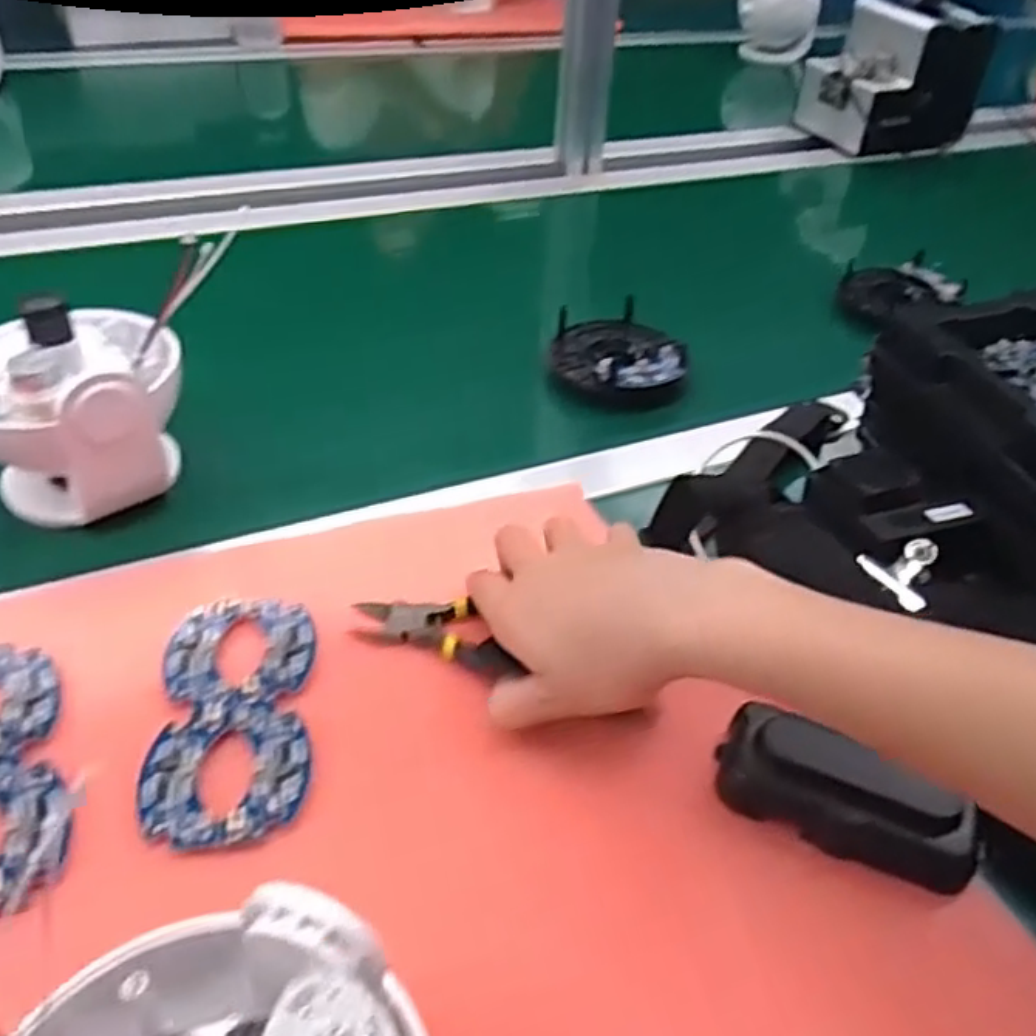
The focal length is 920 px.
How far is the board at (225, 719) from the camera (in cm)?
40.5
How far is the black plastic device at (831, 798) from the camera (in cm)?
38.6
